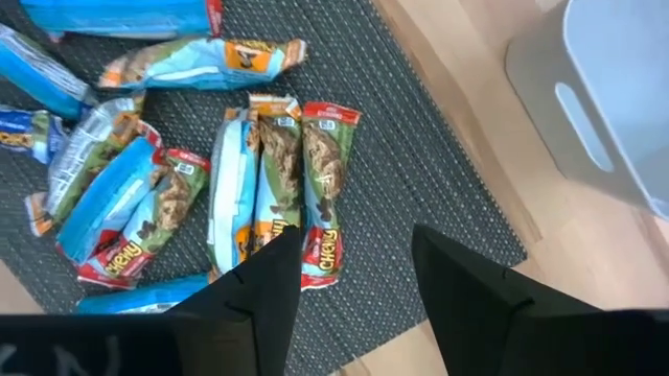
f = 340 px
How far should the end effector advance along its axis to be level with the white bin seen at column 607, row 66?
The white bin seen at column 607, row 66 is 15.1 cm ahead.
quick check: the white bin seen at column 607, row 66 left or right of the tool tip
The answer is right.
